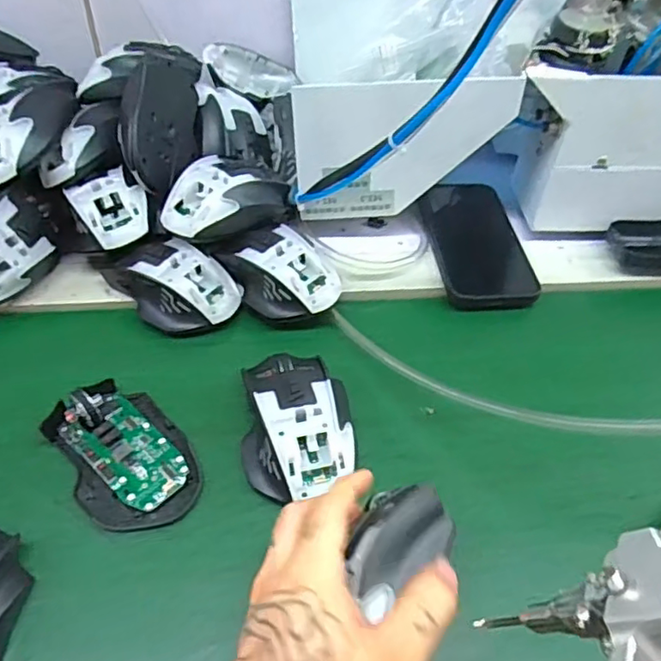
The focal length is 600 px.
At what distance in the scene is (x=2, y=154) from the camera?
46.1 centimetres

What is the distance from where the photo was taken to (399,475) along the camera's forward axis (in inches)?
16.55

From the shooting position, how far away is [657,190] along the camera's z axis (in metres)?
0.544

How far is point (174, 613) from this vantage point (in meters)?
0.339

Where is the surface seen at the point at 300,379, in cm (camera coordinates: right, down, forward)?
(-2.0, 3.3, 40.9)

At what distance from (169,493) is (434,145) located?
33.3 cm

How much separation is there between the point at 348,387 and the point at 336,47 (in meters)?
0.377

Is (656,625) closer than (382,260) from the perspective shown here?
Yes

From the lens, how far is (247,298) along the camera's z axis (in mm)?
484

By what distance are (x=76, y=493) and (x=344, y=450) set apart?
0.172m

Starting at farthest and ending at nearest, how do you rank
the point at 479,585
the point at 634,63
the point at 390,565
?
the point at 634,63, the point at 479,585, the point at 390,565

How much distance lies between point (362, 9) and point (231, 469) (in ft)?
1.537

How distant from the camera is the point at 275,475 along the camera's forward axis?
1.243 feet

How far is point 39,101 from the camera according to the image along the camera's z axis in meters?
0.481

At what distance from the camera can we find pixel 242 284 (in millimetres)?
497

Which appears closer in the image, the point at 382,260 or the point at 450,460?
the point at 450,460

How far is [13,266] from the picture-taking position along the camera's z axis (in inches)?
18.14

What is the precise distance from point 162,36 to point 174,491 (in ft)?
1.445

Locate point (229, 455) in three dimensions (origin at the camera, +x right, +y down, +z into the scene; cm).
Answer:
(-6.8, 8.4, 40.8)

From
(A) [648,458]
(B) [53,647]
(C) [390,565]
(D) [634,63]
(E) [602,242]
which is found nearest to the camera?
(C) [390,565]

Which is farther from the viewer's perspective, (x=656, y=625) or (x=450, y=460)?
(x=450, y=460)

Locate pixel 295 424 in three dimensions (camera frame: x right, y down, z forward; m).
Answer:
(-0.022, 0.060, 0.387)

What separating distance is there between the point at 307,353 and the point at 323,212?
0.133 m
